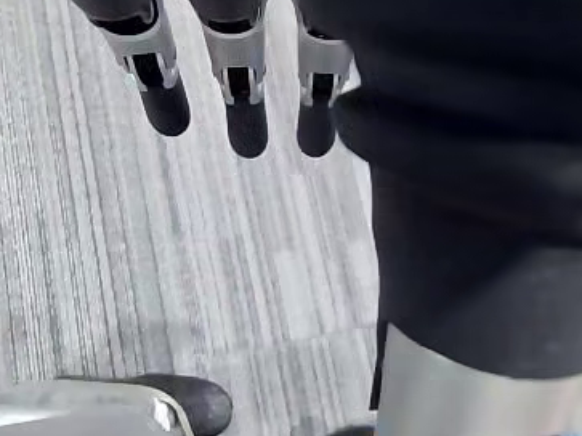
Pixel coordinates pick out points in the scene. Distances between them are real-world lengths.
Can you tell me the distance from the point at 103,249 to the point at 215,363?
16.5 cm

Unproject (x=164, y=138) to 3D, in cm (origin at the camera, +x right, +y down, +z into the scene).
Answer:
(-13.9, -8.8, 55.5)

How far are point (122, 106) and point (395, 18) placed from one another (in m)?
0.546

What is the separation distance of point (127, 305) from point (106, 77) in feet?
0.812

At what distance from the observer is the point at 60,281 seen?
50.3 cm

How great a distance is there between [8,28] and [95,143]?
14.8 centimetres

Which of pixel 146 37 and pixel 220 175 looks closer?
pixel 146 37

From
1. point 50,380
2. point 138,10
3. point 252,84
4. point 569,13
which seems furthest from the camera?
point 50,380

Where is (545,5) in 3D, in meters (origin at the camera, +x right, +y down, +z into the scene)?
(0.024, -0.020, 0.043)

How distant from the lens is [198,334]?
525 mm

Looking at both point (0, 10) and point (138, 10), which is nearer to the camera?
point (138, 10)

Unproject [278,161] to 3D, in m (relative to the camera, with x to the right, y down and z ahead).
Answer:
(-0.015, -0.068, 0.586)

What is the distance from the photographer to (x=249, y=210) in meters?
0.564

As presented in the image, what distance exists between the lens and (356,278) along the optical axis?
0.583 meters

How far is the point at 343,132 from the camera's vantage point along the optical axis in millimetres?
63

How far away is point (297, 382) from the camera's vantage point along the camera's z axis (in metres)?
0.541

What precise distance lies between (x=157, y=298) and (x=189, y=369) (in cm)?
8.0

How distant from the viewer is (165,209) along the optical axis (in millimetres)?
541

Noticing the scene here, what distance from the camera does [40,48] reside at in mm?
542

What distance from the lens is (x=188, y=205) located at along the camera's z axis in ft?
1.799

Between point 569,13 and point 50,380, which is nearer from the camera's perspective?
point 569,13

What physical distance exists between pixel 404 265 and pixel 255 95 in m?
0.129

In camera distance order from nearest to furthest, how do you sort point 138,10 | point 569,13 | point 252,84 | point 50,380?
point 569,13 < point 138,10 < point 252,84 < point 50,380
